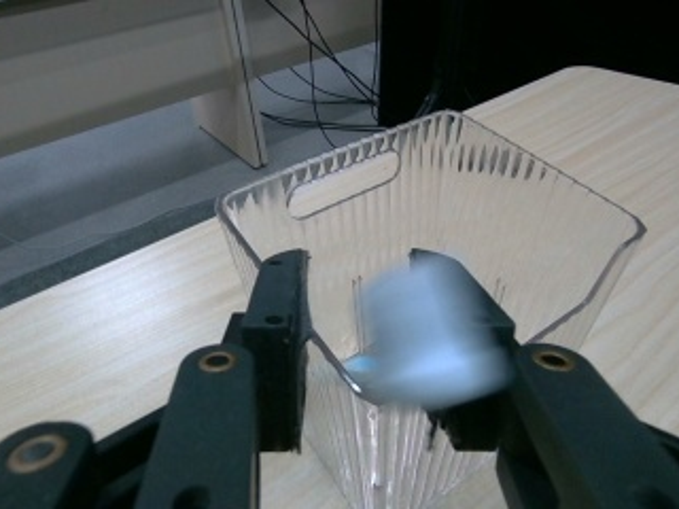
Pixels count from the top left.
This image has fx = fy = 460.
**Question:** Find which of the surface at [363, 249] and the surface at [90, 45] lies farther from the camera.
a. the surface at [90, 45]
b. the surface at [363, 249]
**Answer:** a. the surface at [90, 45]

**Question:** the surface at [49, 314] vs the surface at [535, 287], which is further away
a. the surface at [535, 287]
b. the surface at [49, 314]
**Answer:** b. the surface at [49, 314]

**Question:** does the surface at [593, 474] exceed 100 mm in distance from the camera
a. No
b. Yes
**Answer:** a. No

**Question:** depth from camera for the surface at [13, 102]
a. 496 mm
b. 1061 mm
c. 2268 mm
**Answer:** b. 1061 mm

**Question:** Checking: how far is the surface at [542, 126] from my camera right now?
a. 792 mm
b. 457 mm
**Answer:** b. 457 mm

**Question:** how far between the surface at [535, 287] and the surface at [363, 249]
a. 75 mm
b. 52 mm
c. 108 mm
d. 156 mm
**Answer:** a. 75 mm

